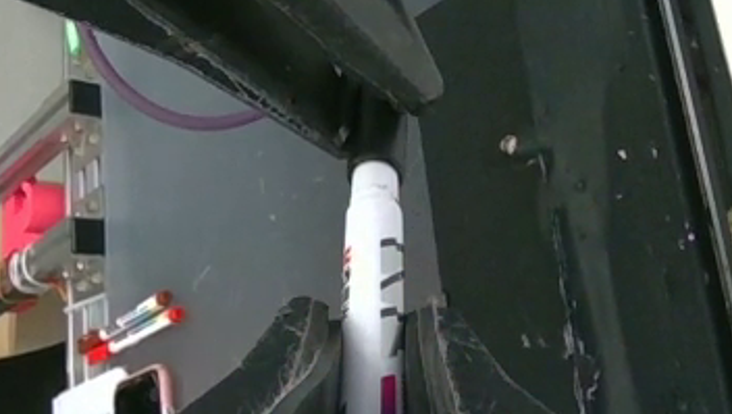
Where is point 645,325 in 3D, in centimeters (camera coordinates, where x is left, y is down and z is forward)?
(-10.8, 4.6, 34.4)

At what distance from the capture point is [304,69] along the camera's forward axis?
17.5cm

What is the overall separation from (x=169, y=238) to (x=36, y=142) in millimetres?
258

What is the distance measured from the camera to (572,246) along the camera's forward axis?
373mm

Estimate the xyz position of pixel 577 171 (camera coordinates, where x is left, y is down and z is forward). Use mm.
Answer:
(-88, -15, 375)

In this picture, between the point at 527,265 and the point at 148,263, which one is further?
the point at 148,263

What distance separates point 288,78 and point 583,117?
0.754 ft

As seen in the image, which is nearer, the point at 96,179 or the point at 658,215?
the point at 658,215

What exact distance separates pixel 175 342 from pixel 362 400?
524 mm

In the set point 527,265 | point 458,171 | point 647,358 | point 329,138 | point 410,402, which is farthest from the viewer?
point 458,171

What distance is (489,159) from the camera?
0.414m

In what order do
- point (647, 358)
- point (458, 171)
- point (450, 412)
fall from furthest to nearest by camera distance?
point (458, 171), point (647, 358), point (450, 412)

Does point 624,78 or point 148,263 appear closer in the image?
point 624,78

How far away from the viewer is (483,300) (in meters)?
0.408

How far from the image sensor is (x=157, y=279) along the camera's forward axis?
25.88 inches

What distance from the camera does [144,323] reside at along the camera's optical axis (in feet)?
2.135

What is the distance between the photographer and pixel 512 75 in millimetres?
407

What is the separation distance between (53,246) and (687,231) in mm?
577

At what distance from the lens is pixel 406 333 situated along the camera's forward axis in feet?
0.428

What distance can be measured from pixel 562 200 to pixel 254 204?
24.2cm

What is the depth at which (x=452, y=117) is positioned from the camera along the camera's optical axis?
0.434 m

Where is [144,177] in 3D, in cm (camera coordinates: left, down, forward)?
(16.8, -2.2, 69.1)

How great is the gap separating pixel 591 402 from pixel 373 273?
241 millimetres
